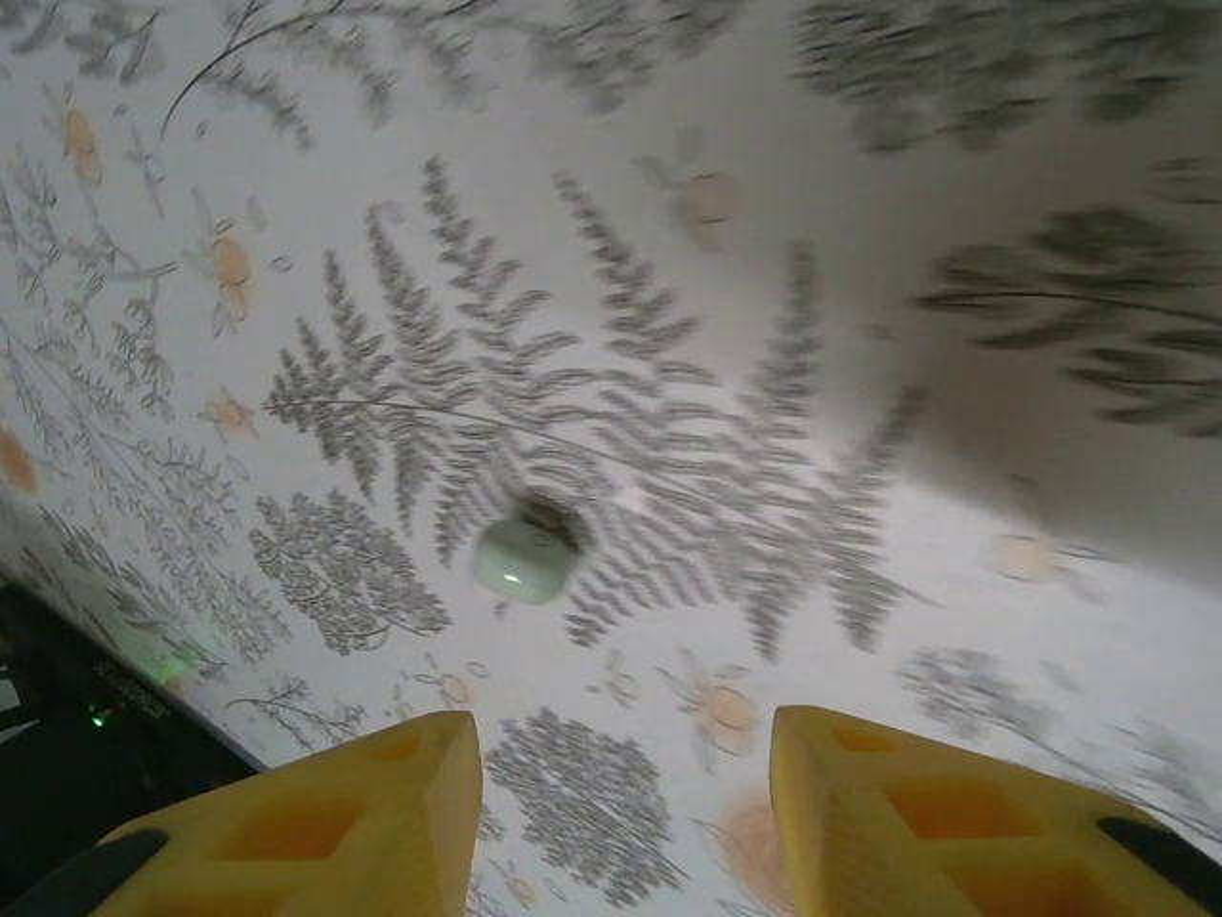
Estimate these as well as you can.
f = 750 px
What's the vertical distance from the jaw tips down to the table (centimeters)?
About 5.3 cm
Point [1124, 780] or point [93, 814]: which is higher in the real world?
Point [93, 814]
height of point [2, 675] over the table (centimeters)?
About 1.9 cm
